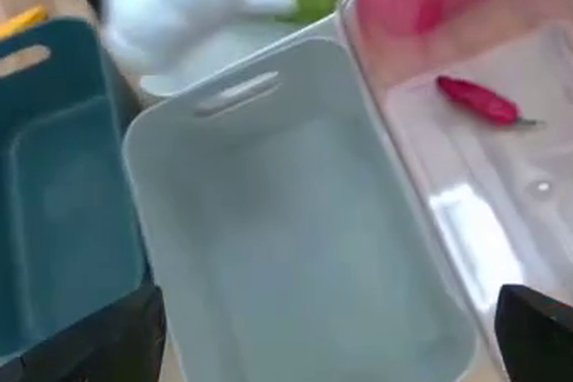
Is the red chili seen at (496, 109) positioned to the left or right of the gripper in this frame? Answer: right
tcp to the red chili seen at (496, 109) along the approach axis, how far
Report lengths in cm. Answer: 24.0
